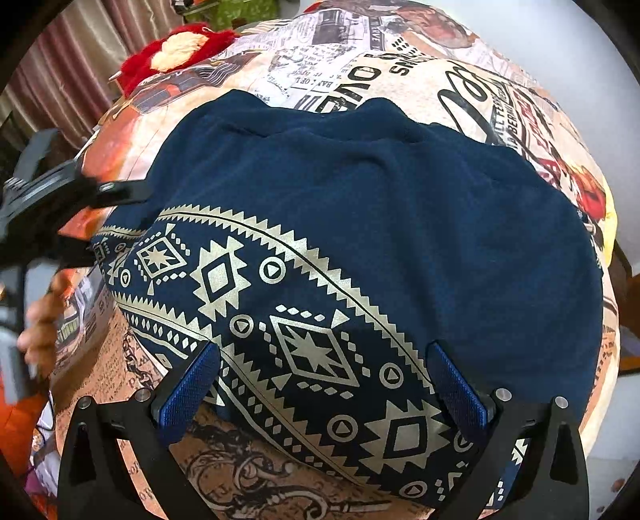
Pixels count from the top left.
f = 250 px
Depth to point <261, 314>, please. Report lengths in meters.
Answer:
Roughly 0.113 m.
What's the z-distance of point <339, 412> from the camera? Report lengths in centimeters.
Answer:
Maybe 9.6 cm.
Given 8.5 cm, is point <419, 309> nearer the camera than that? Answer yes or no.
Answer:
no
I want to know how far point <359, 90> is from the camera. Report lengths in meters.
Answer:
I'd say 0.218 m.
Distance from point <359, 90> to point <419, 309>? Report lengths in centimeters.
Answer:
roughly 24.0 cm
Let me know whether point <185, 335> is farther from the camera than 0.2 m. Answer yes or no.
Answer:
no
